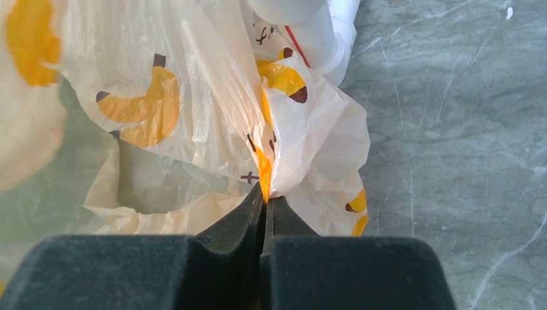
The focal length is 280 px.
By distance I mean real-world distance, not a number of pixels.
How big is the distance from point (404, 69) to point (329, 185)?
0.110 meters

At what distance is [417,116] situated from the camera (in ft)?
0.651

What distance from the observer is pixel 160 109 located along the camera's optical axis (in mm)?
167

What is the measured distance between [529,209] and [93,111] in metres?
0.276

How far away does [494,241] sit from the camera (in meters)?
0.180

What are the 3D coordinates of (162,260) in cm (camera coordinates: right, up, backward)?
(-1.3, -1.2, -3.1)

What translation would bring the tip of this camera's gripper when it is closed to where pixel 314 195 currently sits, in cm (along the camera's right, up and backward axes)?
(2.6, -0.5, -1.0)

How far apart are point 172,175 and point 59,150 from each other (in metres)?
0.098

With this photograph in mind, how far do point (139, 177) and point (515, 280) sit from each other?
289 millimetres

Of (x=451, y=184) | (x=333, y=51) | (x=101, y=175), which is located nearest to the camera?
(x=333, y=51)

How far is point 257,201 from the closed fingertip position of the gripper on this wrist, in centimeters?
3.7

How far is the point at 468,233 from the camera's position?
18.4 centimetres

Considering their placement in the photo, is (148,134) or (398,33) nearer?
(148,134)

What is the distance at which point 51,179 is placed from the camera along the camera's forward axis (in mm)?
234

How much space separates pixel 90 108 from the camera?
16.3 centimetres

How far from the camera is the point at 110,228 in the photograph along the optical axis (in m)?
0.210

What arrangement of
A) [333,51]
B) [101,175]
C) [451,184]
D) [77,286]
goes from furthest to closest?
[101,175], [451,184], [333,51], [77,286]

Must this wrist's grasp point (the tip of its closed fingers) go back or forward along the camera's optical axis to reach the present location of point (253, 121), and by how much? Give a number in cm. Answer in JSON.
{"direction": "back", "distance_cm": 2.4}

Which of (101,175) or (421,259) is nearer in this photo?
(421,259)

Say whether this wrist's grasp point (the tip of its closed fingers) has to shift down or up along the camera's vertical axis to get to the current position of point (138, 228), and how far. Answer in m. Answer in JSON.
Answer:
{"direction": "down", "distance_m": 0.036}

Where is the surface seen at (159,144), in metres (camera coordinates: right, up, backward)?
(-0.073, 0.005, -0.171)

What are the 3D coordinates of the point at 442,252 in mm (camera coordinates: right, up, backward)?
(110, -66, -187)

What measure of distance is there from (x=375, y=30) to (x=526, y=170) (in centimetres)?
13.9

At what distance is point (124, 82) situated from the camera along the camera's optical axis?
164 millimetres

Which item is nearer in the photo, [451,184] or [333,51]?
[333,51]

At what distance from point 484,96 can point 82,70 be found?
255 mm

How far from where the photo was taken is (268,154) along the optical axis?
4.75 inches
